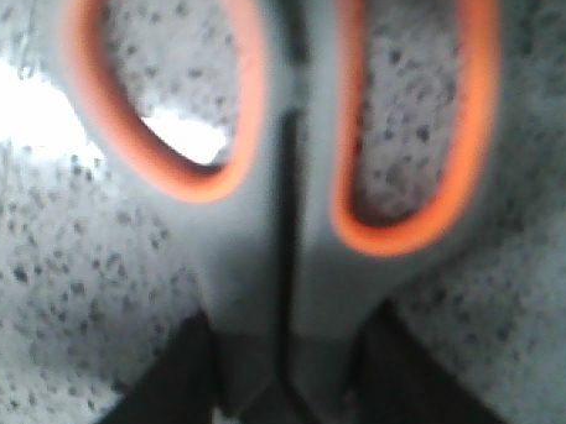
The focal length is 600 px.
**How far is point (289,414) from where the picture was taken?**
117mm.

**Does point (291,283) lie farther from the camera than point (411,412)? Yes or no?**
Yes.

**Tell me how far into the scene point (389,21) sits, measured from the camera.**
101mm.

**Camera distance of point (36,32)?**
99mm.

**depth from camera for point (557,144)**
109mm.

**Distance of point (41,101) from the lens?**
102mm.

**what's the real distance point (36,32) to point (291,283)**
60mm.

